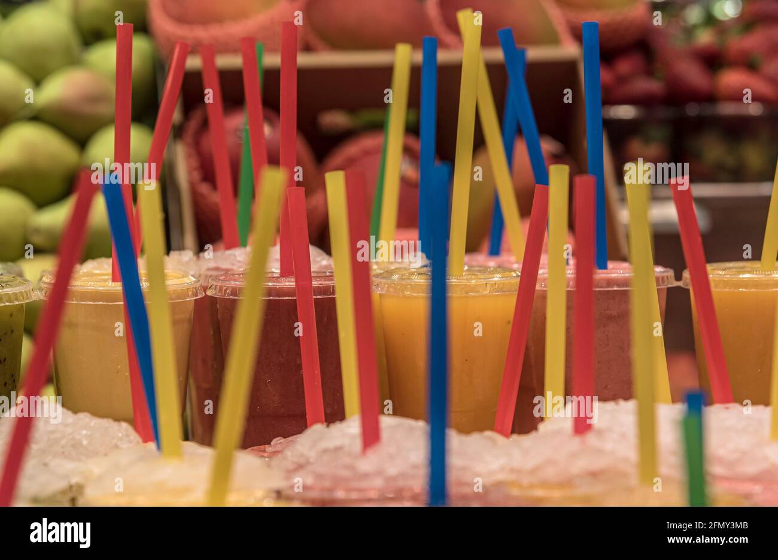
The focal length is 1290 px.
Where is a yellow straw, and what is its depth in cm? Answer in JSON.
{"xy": [245, 336], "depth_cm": 55.5}
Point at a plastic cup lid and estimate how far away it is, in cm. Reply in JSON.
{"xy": [112, 289], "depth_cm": 76.1}
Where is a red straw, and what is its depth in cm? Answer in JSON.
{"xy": [362, 310], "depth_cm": 60.2}
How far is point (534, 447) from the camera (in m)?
0.629
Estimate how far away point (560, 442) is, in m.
0.628
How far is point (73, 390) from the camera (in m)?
0.780
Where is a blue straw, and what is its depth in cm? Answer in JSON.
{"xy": [437, 339], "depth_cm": 58.4}
